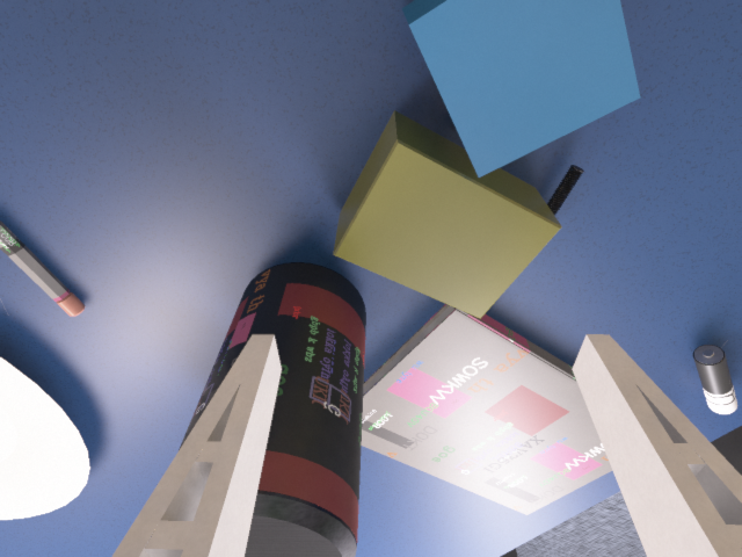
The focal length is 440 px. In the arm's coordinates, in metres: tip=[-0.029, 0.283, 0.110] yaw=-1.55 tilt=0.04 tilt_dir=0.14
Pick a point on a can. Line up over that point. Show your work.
Can: pixel (305, 409)
Going straight down, the gripper lands at: (408, 192)
Offset right in the image ≈ -0.035 m
Offset up in the image ≈ -0.055 m
Image right, in the arm's axes = (cos(yaw), sin(yaw)) = (cos(-1.55), sin(-1.55)) = (0.021, -1.000)
Image up, in the arm's axes = (-sin(yaw), cos(yaw)) = (1.000, 0.021)
Move = offset right × image right + offset up × image up = -0.035 × (0.021, -1.000) + (-0.055) × (1.000, 0.021) = (-0.056, 0.034) m
Target = tip + move = (-0.029, 0.283) + (-0.056, 0.034) = (-0.085, 0.317) m
Distance to move = √((-0.056)² + 0.034²) = 0.066 m
Lined up already (within 0.02 m)? 0.066 ≥ 0.02, so no
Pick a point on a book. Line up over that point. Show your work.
Book: pixel (484, 413)
Going straight down, the gripper lands at: (408, 192)
Offset right in the image ≈ 0.054 m
Offset up in the image ≈ -0.159 m
Image right, in the arm's axes = (cos(yaw), sin(yaw)) = (cos(-1.55), sin(-1.55)) = (0.021, -1.000)
Image up, in the arm's axes = (-sin(yaw), cos(yaw)) = (1.000, 0.021)
Move = offset right × image right + offset up × image up = 0.054 × (0.021, -1.000) + (-0.159) × (1.000, 0.021) = (-0.158, -0.057) m
Target = tip + move = (-0.029, 0.283) + (-0.158, -0.057) = (-0.187, 0.226) m
Distance to move = √((-0.158)² + (-0.057)²) = 0.168 m
Lined up already (within 0.02 m)? 0.168 ≥ 0.02, so no
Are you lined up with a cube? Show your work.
Cube: pixel (523, 69)
Going straight down, the gripper lands at: (408, 192)
Offset right in the image ≈ 0.029 m
Offset up in the image ≈ 0.042 m
Image right, in the arm's axes = (cos(yaw), sin(yaw)) = (cos(-1.55), sin(-1.55)) = (0.021, -1.000)
Image up, in the arm's axes = (-sin(yaw), cos(yaw)) = (1.000, 0.021)
Move = offset right × image right + offset up × image up = 0.029 × (0.021, -1.000) + 0.042 × (1.000, 0.021) = (0.043, -0.028) m
Target = tip + move = (-0.029, 0.283) + (0.043, -0.028) = (0.014, 0.255) m
Distance to move = √(0.043² + (-0.028)²) = 0.051 m
Lined up (within 0.02 m)? 0.051 ≥ 0.02, so no
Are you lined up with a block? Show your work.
Block: pixel (441, 219)
Going straight down, the gripper lands at: (408, 192)
Offset right in the image ≈ 0.013 m
Offset up in the image ≈ -0.011 m
Image right, in the arm's axes = (cos(yaw), sin(yaw)) = (cos(-1.55), sin(-1.55)) = (0.021, -1.000)
Image up, in the arm's axes = (-sin(yaw), cos(yaw)) = (1.000, 0.021)
Move = offset right × image right + offset up × image up = 0.013 × (0.021, -1.000) + (-0.011) × (1.000, 0.021) = (-0.011, -0.013) m
Target = tip + move = (-0.029, 0.283) + (-0.011, -0.013) = (-0.040, 0.270) m
Distance to move = √((-0.011)² + (-0.013)²) = 0.017 m
Lined up (within 0.02 m)? 0.017 < 0.02, so yes
